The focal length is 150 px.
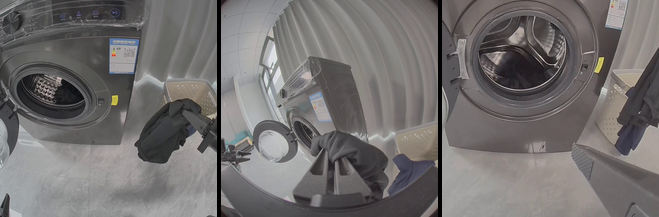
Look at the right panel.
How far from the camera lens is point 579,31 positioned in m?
0.418

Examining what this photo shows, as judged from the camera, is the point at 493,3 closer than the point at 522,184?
Yes

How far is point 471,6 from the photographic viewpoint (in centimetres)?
29.0

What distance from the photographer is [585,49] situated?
1.512 ft

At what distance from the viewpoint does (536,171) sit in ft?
2.300

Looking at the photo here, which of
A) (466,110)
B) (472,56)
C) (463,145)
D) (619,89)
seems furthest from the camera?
(619,89)

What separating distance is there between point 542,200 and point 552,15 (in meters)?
0.660

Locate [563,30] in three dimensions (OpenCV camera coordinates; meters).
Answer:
(0.045, -0.210, 0.397)

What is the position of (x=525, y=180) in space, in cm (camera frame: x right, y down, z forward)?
(-9.0, 31.3, 65.3)

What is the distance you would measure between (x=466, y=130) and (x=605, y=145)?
0.745 m

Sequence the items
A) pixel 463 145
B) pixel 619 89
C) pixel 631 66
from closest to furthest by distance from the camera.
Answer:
pixel 463 145 → pixel 619 89 → pixel 631 66

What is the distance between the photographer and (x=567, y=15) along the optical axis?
14.90 inches

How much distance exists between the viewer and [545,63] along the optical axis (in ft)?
2.506

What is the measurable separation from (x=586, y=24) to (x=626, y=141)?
1.993 ft

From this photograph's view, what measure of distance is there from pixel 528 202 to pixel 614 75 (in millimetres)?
709

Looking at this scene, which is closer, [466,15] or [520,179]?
[466,15]

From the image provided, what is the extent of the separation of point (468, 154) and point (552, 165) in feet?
1.280

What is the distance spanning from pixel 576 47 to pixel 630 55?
41.79 inches

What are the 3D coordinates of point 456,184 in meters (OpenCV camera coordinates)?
(-0.348, 0.333, 0.533)

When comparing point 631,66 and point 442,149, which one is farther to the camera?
point 631,66

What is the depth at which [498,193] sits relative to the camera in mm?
574

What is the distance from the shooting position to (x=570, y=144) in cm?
76.0

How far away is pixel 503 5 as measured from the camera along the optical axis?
0.314 meters
